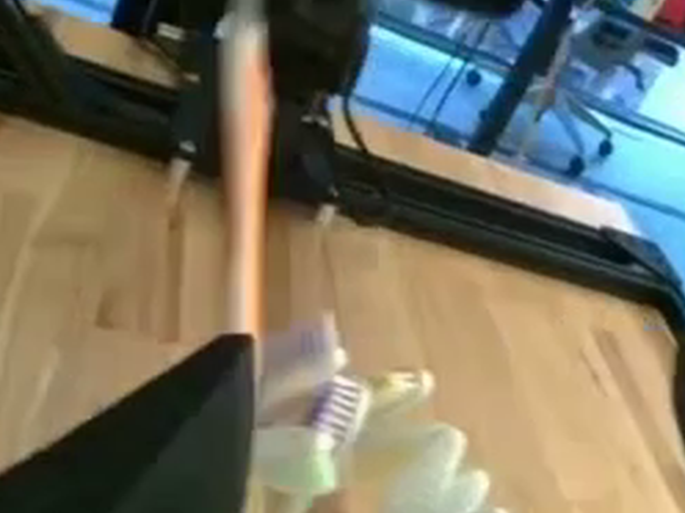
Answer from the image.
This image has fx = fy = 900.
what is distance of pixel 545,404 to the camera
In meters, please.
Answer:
0.564 meters.
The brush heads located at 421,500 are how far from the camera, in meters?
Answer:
0.227 meters.
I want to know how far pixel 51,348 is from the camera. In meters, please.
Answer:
0.435 meters.
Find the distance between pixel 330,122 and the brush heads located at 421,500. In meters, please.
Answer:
0.501 meters.
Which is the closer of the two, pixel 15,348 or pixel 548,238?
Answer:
Pixel 15,348.
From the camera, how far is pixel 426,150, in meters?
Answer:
0.798 meters.
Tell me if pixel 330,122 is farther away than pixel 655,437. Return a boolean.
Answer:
True
